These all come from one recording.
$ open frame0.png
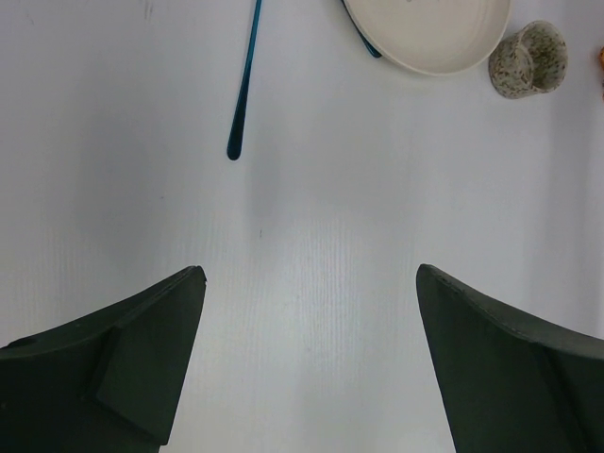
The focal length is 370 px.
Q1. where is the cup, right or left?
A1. right

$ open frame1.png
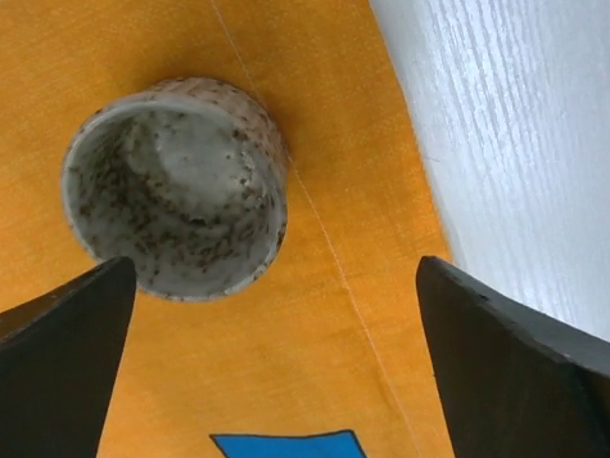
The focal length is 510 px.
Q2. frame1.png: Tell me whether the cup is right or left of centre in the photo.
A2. left

